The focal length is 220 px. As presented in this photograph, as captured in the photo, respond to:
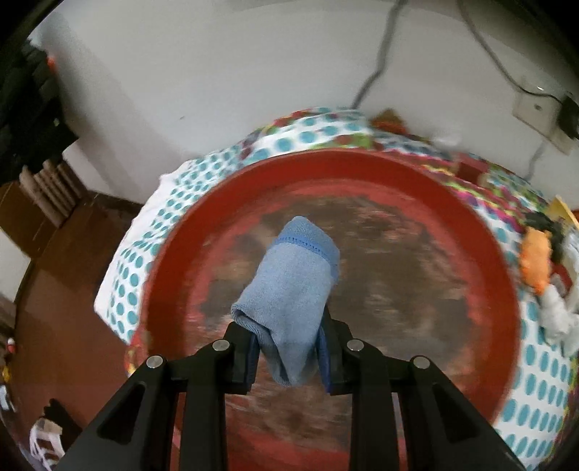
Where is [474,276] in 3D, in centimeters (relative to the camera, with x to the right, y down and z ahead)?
(18.7, 3.1, 16.5)

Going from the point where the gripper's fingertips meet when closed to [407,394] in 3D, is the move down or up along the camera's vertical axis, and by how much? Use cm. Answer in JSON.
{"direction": "down", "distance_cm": 1.6}

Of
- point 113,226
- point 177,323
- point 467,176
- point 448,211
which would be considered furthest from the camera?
point 113,226

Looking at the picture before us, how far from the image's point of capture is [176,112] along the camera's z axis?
0.47 m

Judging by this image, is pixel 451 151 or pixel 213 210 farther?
pixel 451 151

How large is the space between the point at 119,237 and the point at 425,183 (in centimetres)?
158.8

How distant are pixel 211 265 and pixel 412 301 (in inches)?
7.33

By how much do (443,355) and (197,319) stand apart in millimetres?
212

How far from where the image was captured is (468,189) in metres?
0.23

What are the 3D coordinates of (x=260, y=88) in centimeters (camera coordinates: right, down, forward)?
(-5.6, -31.3, 36.3)

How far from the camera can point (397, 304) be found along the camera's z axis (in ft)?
0.55

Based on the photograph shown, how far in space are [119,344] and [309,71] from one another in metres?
1.29

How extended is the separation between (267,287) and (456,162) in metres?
0.32

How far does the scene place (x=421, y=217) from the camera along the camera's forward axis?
21.2 cm

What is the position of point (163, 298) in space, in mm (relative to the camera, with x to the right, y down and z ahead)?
(-106, 45, 164)

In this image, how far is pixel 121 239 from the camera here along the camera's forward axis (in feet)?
3.78

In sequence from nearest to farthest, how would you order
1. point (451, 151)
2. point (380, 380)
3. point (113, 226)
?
point (380, 380), point (451, 151), point (113, 226)

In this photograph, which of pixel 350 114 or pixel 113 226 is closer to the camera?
pixel 350 114

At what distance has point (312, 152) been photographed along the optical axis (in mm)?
232

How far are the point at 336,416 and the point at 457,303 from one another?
142 millimetres

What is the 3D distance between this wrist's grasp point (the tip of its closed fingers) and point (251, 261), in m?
0.08

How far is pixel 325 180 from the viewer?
0.25 metres

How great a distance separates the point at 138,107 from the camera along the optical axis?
1.596 feet

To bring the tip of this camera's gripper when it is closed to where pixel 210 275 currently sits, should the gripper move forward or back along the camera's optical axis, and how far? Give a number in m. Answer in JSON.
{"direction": "forward", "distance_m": 0.069}

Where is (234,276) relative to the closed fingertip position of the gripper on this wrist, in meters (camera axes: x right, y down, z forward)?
(-0.049, -0.007, 0.066)

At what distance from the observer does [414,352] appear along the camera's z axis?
0.14 metres

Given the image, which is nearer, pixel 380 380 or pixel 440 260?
pixel 380 380
